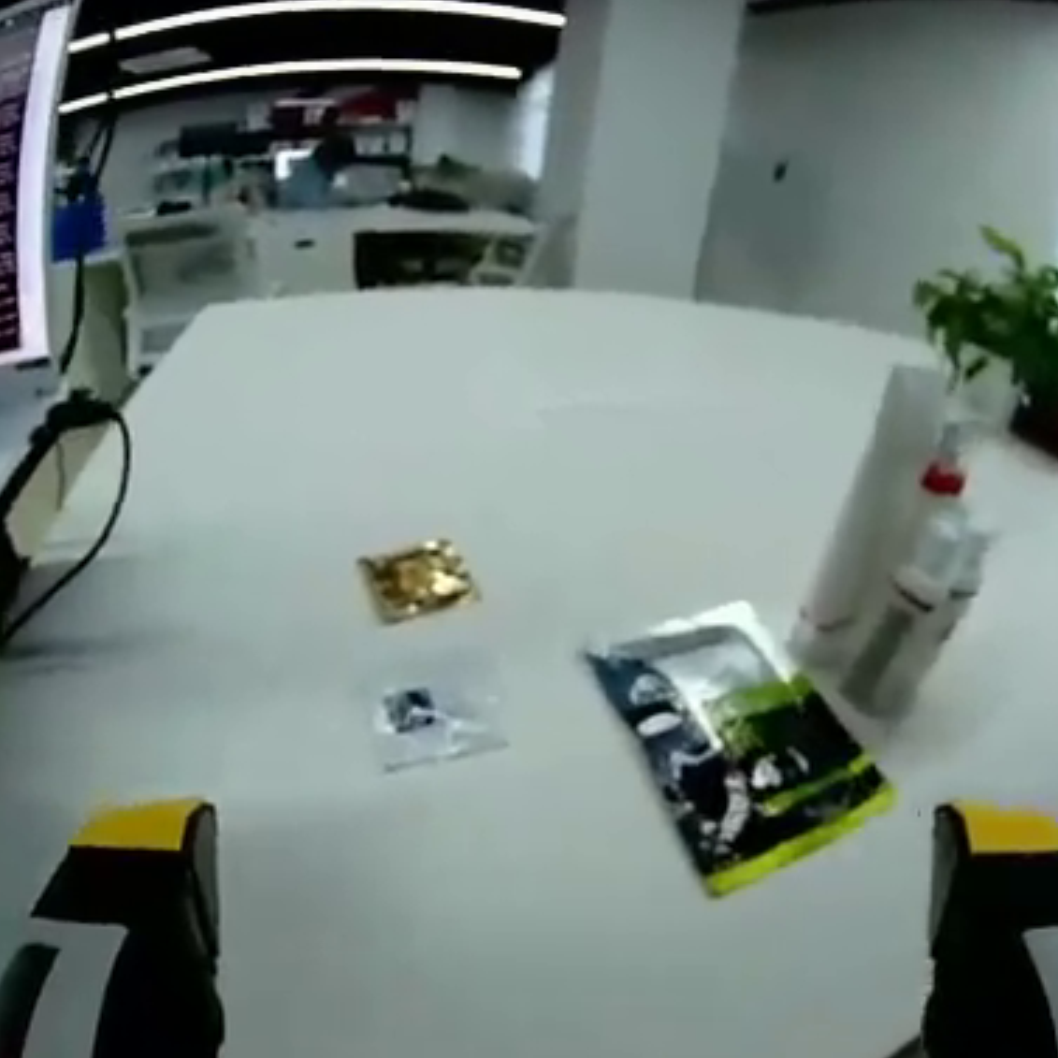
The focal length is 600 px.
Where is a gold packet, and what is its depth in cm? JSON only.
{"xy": [411, 579], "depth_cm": 36.0}
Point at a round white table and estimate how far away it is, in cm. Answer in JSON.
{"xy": [506, 436], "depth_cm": 54.3}
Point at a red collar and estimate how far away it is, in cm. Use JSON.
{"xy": [944, 475], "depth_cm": 28.8}
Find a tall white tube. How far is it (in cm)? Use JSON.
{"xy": [876, 506], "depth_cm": 27.2}
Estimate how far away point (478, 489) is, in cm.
45.7
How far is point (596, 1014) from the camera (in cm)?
17.0
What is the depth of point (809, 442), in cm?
64.3
